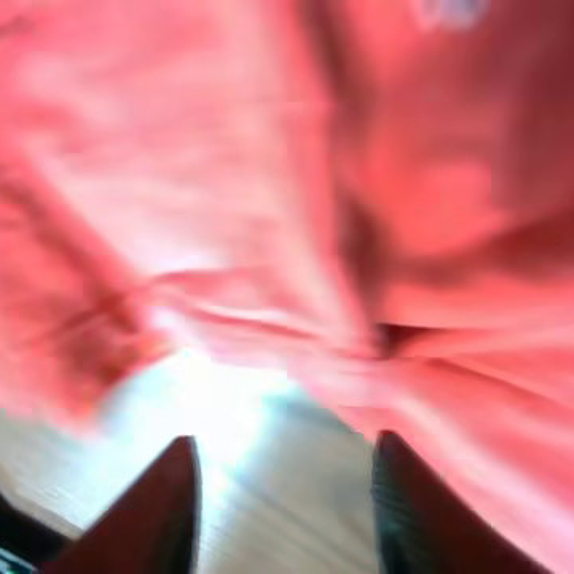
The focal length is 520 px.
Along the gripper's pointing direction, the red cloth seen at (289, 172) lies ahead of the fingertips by 9 centimeters.
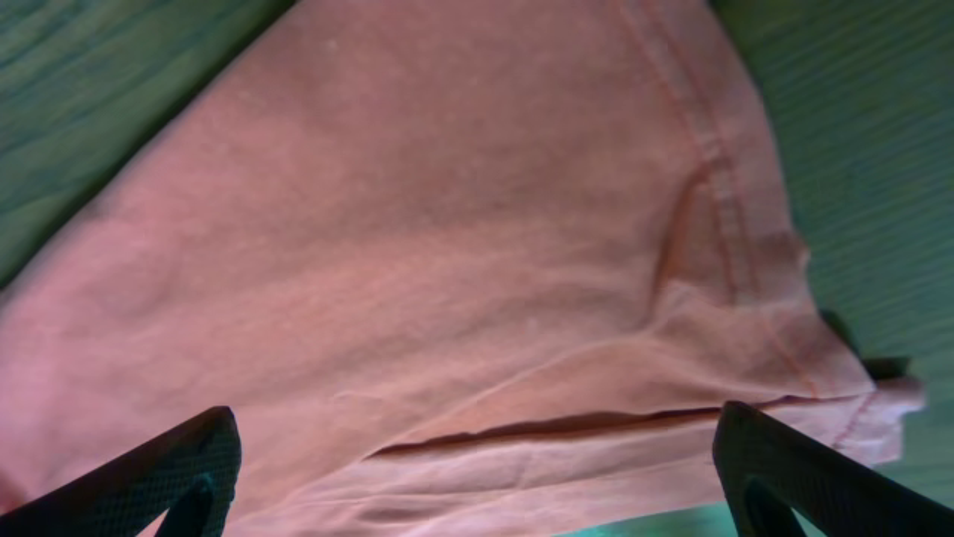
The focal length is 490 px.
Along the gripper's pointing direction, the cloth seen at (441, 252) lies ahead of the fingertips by 8 centimeters.
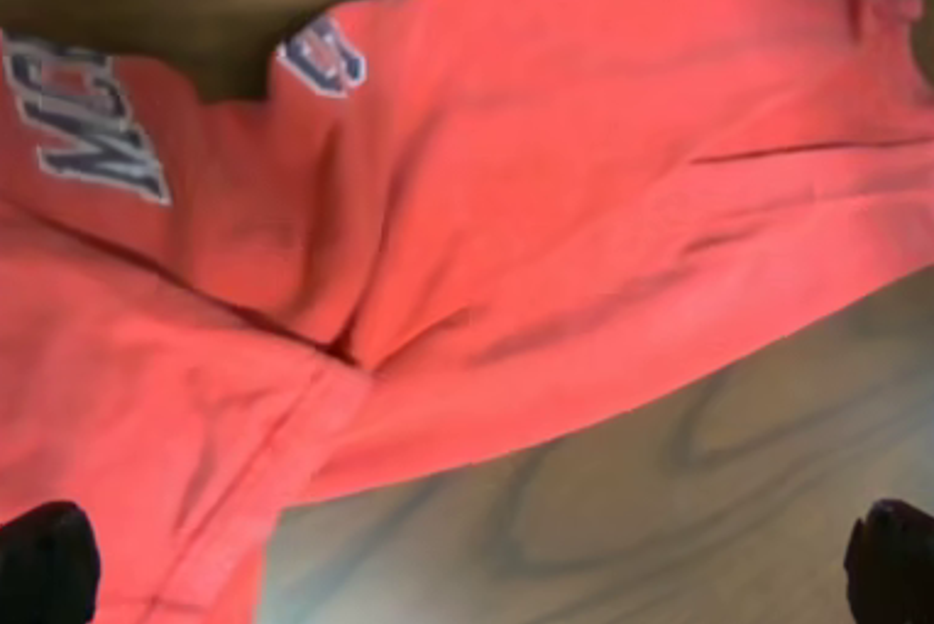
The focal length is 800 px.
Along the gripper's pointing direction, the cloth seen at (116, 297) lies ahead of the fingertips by 17 centimeters.
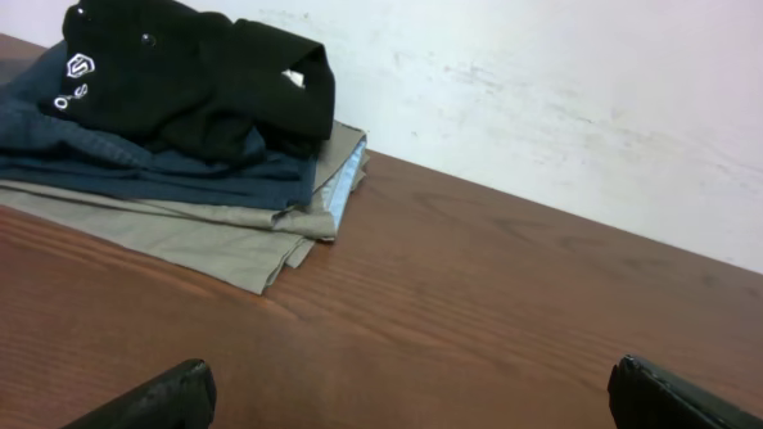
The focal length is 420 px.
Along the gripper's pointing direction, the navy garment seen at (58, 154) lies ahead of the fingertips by 24 centimeters.
